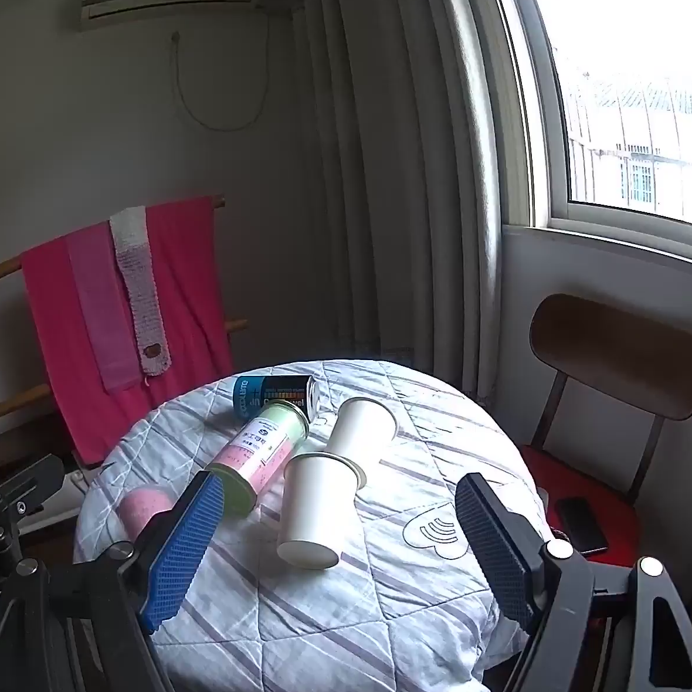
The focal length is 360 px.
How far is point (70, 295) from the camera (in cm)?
92.8
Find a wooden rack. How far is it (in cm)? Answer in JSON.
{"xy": [39, 393], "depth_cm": 93.3}
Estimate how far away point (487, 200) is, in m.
0.735
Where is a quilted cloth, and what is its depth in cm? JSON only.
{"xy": [375, 647], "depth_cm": 21.2}
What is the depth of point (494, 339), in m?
0.913
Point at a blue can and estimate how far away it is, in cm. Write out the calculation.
Pixel: (251, 390)
Edges: (233, 398), (316, 399)
Span in the image = √((316 − 233)² + (399 − 398)²) = 83 px
Real span ≈ 11.7 cm
Distance = focal length × real span / span in the image = 360 × 11.7 / 83 = 50.7 cm
